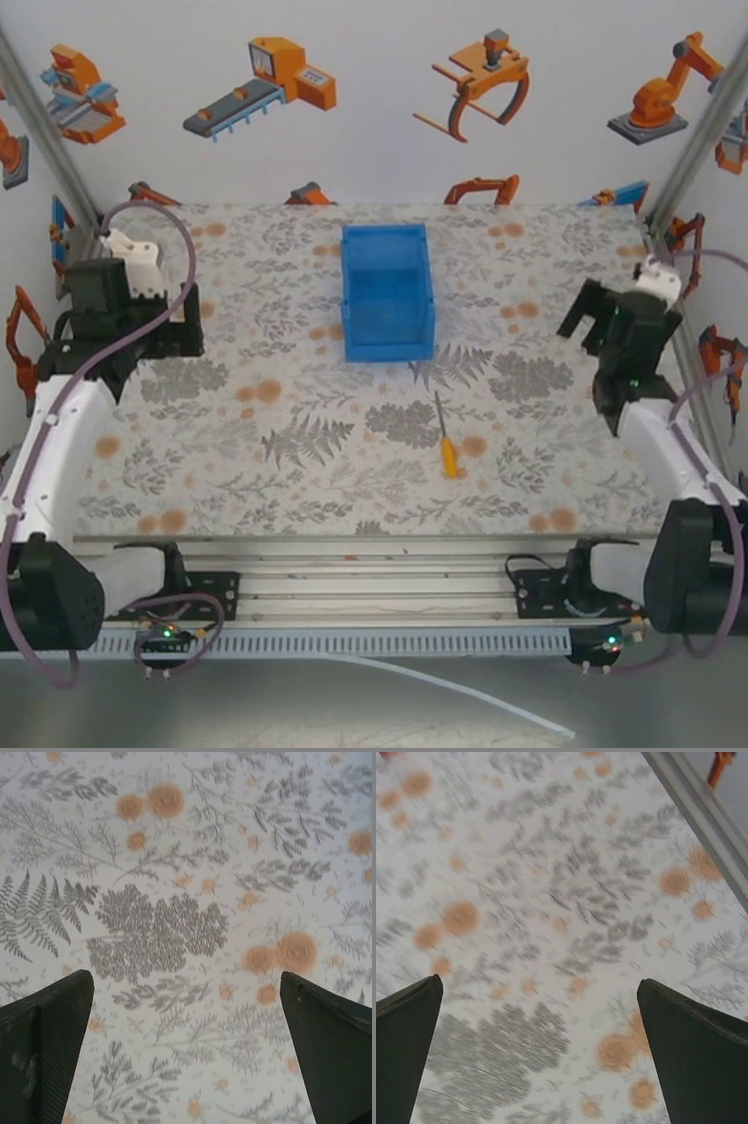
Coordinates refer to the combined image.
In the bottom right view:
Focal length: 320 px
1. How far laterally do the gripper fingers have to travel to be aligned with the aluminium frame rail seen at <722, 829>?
It comes to 194 mm to the right.
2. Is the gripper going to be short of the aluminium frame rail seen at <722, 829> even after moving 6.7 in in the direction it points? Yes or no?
yes
